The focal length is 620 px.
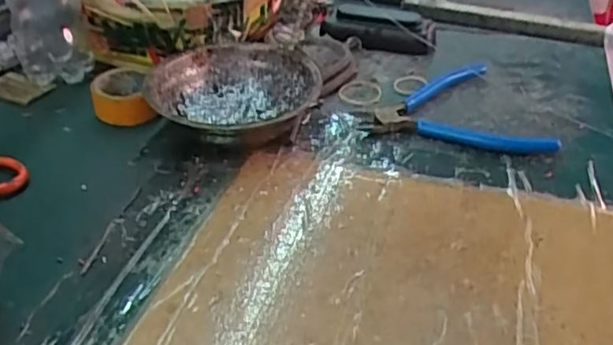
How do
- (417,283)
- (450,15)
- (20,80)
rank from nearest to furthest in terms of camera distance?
1. (417,283)
2. (20,80)
3. (450,15)

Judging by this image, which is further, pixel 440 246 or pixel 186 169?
pixel 186 169

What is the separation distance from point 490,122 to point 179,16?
265 millimetres

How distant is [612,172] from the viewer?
437mm

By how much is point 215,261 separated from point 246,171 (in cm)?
9.0

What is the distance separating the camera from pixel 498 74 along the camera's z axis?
0.56 m

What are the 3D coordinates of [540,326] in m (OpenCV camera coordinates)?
(0.120, 0.079, 0.320)

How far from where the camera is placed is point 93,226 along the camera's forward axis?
383mm

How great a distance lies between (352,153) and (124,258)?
181 mm

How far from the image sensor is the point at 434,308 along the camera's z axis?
328mm

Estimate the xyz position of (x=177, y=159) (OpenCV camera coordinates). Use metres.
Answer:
(-0.092, -0.009, 0.445)

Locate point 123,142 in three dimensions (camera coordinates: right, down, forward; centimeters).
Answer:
(-13.8, -2.3, 47.1)

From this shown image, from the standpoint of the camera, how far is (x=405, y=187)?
419mm

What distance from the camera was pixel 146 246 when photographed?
374 millimetres

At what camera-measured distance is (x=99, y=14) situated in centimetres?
54.1

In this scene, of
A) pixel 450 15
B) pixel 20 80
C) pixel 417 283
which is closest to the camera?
pixel 417 283

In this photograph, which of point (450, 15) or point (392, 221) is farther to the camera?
point (450, 15)

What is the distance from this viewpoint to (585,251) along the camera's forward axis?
36.9 cm

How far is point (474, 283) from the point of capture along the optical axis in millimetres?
344

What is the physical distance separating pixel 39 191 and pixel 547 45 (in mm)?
483

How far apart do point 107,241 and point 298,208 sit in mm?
116

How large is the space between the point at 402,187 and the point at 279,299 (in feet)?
0.43

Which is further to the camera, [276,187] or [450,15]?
[450,15]
